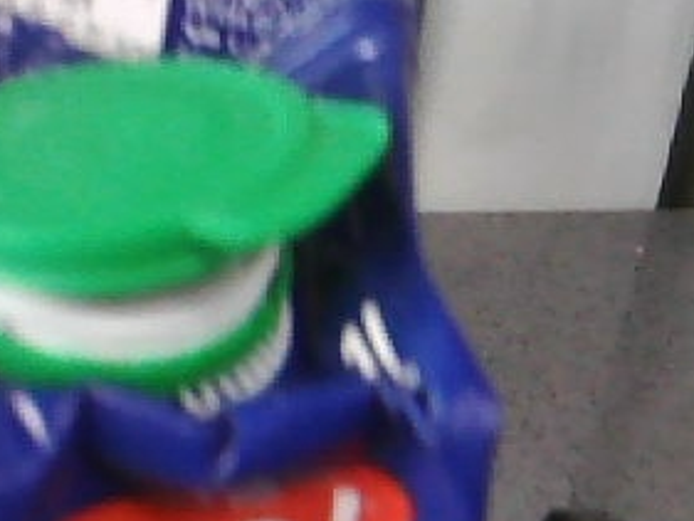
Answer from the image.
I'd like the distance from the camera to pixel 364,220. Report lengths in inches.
3.3 in.
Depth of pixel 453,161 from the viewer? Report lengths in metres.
0.535 m.
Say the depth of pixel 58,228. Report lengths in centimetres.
7.0 cm.
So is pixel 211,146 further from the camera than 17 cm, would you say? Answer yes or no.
No.
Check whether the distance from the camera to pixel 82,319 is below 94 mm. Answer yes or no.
Yes.
